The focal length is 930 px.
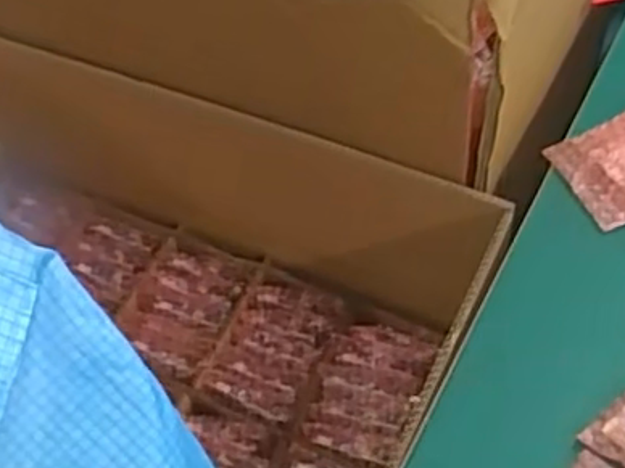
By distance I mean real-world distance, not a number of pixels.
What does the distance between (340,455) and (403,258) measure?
21.0cm

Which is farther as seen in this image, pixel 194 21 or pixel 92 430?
pixel 194 21

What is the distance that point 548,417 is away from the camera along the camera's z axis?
2.292 ft

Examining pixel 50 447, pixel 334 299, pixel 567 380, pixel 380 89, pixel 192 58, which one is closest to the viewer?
pixel 50 447

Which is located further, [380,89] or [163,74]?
[163,74]

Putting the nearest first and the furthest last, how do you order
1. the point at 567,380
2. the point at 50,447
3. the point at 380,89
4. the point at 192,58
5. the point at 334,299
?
the point at 50,447
the point at 567,380
the point at 380,89
the point at 192,58
the point at 334,299

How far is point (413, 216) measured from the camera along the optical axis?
2.975ft

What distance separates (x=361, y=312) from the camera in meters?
1.006

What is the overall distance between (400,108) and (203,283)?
36.2 cm

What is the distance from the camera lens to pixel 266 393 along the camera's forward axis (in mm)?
961

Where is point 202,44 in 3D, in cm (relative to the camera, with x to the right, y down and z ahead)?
(-10.0, -17.2, 85.5)

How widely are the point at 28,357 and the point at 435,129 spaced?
0.486 m

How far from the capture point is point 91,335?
38.5 cm

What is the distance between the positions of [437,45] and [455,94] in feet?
0.160

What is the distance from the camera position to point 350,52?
30.33 inches

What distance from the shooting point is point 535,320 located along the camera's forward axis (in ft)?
2.455

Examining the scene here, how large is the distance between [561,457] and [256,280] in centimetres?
45.0

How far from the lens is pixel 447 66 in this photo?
0.727 metres

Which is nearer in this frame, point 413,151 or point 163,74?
point 413,151

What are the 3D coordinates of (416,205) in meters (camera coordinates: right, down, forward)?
(0.099, -0.027, 0.891)

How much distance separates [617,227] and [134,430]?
51.2cm

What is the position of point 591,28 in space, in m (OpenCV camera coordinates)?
(0.284, -0.209, 0.956)

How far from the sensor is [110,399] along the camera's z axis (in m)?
0.387
